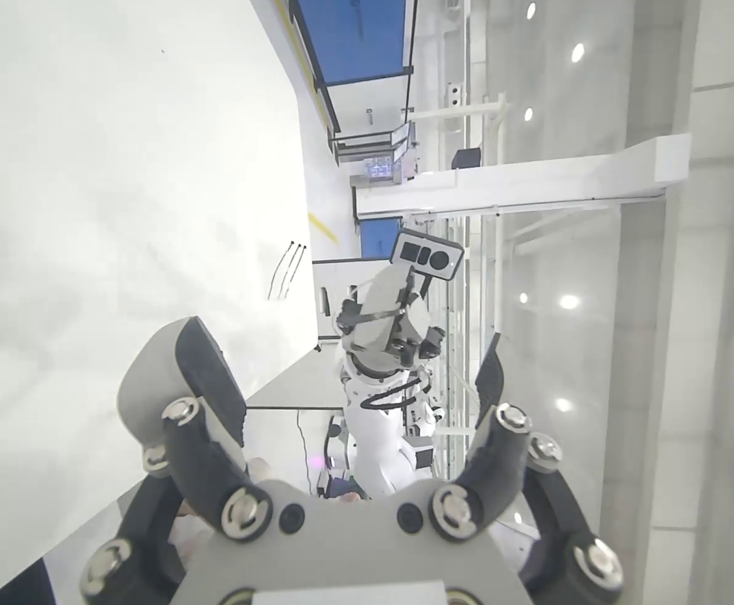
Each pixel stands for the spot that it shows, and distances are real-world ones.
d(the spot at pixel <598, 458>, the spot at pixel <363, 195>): 4.95 metres
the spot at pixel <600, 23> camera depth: 3.35 metres
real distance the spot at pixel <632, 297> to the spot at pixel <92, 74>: 4.53 metres
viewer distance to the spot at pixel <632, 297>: 3.35 metres
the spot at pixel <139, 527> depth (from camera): 0.06 metres
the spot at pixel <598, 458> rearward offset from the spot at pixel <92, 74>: 3.40 metres
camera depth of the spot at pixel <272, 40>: 1.74 metres
